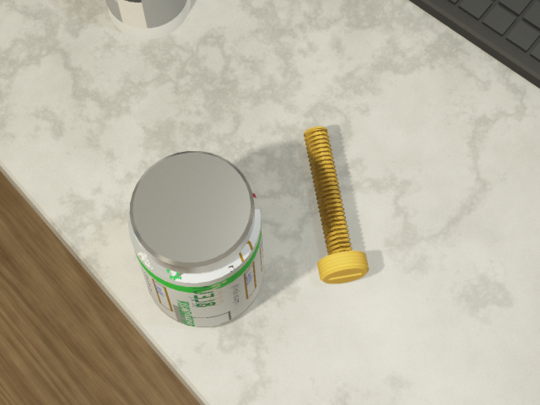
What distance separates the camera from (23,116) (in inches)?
32.79

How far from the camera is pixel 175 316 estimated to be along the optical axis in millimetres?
766

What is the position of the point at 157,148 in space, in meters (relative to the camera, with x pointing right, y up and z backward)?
(-0.073, 0.035, -0.823)

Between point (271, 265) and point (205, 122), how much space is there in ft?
0.35

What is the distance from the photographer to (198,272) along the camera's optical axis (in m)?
0.68

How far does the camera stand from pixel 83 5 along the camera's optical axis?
2.828 ft

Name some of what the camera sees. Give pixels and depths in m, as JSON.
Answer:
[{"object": "jar", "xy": [197, 238], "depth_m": 0.678}]

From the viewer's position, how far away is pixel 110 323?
168.6 cm

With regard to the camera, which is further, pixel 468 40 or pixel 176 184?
pixel 468 40

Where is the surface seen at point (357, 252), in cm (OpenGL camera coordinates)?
(5.3, -3.0, -76.6)

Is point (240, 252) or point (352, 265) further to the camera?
point (352, 265)

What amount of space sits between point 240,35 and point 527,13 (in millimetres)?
190

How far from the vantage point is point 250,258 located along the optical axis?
0.70m

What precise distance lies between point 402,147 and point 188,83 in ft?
0.48

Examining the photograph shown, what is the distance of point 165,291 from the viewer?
0.72m

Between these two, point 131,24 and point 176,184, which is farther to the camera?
point 131,24

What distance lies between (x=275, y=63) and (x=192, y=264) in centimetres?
21.6

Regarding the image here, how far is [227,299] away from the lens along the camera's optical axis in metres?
0.73
